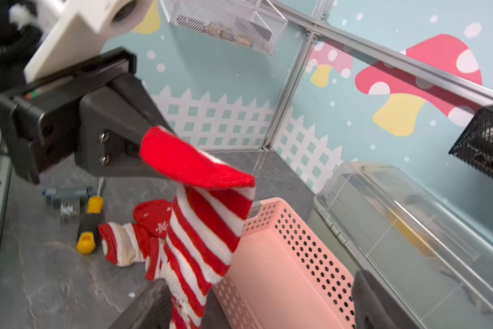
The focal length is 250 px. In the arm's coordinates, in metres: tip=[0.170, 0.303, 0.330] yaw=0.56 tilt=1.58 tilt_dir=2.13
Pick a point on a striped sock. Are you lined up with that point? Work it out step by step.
Striped sock: at (206, 240)
Going straight down, the gripper lands: below the picture
Error right in the picture ≈ -0.020 m
Error up in the picture ≈ 0.064 m
Picture right, in the arm's axes = (cos(yaw), sin(yaw)) = (cos(0.56), sin(0.56)) = (0.847, 0.531)
Picture up, in the arm's axes = (-sin(yaw), cos(yaw)) = (-0.531, 0.847)
Move = error right * picture right + error up * picture up = -0.020 * (0.847, 0.531) + 0.064 * (-0.531, 0.847) = (-0.051, 0.044) m
New position = tip + move = (0.170, 0.303) + (-0.051, 0.044) = (0.119, 0.347) m
Length of the move = sqrt((-0.051)^2 + 0.044^2) = 0.067 m
Lined up (within 0.02 m)? 0.067 >= 0.02, so no
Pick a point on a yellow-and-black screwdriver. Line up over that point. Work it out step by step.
Yellow-and-black screwdriver: at (87, 227)
Going straight down, the gripper lands: below the picture
Error right in the picture ≈ -0.189 m
Error up in the picture ≈ 0.256 m
Picture right, in the arm's axes = (cos(yaw), sin(yaw)) = (cos(0.56), sin(0.56)) = (0.847, 0.531)
Picture up, in the arm's axes = (-sin(yaw), cos(yaw)) = (-0.531, 0.847)
Move = error right * picture right + error up * picture up = -0.189 * (0.847, 0.531) + 0.256 * (-0.531, 0.847) = (-0.296, 0.116) m
New position = tip + move = (0.170, 0.303) + (-0.296, 0.116) = (-0.126, 0.419) m
Length of the move = sqrt((-0.296)^2 + 0.116^2) = 0.318 m
Lined up already (within 0.02 m)? 0.318 >= 0.02, so no
